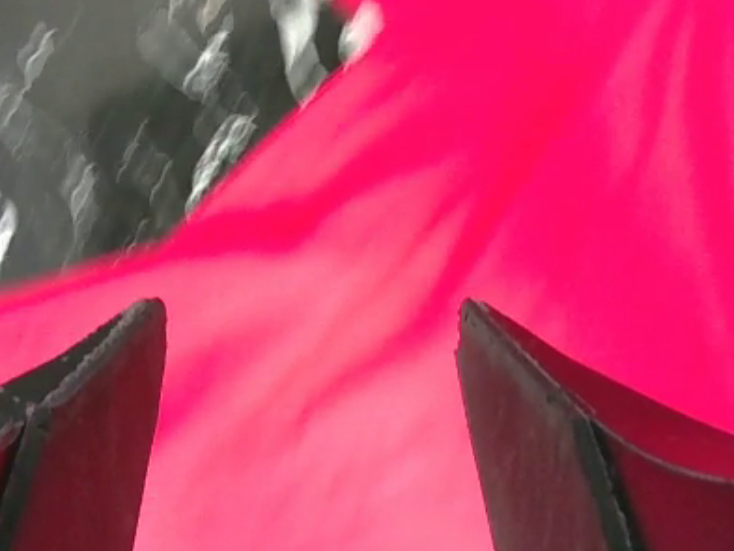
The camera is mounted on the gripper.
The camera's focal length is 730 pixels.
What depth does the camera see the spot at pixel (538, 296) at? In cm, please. 31.1 centimeters, roughly.
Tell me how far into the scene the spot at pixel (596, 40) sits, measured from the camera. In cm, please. Roughly 28.0 centimeters from the viewpoint.
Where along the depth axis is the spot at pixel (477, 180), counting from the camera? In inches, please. It's about 12.0 inches away.
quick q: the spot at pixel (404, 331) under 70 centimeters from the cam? yes
